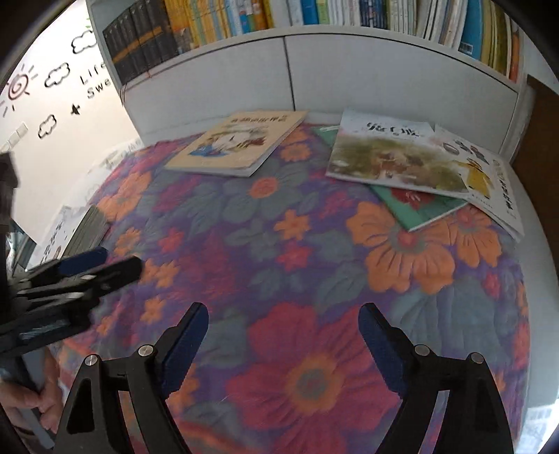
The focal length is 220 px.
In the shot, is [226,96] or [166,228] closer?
[166,228]

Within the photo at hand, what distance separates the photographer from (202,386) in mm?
132

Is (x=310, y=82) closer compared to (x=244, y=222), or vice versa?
(x=244, y=222)

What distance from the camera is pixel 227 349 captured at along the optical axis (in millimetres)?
148

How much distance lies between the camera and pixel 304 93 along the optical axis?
1.134 feet

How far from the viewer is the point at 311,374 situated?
0.428ft

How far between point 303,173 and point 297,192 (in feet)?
0.110

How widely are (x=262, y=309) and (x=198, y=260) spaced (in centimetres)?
8.3

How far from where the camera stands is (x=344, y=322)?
0.146 metres

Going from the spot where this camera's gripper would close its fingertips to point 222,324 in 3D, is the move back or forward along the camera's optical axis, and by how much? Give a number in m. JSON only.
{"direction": "forward", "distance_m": 0.031}

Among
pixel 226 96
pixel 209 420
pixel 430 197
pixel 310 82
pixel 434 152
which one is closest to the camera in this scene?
pixel 209 420

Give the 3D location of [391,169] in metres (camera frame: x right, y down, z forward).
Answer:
(0.124, -0.087, 0.210)

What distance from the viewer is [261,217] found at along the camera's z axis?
215 millimetres

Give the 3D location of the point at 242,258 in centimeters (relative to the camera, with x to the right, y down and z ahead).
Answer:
(-3.5, 1.0, 19.2)

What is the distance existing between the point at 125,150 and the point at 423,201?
0.725m

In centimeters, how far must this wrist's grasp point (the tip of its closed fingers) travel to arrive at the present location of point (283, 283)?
4.4

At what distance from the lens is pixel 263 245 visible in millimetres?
196

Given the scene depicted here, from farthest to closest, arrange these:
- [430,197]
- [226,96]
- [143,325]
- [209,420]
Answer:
[226,96]
[430,197]
[143,325]
[209,420]

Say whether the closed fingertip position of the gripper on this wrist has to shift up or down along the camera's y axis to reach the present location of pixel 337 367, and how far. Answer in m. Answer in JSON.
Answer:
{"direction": "down", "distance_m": 0.047}

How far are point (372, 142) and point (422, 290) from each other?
20.9cm

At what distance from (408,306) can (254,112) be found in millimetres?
444

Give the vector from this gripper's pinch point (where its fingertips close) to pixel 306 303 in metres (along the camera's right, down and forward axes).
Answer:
(0.018, 0.006, 0.031)

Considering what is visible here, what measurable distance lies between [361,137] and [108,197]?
45.3 centimetres

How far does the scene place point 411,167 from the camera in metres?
0.208

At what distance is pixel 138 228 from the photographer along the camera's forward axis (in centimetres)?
24.0

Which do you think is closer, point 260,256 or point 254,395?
point 254,395

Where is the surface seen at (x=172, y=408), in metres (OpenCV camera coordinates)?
(-0.089, 0.131, 0.121)
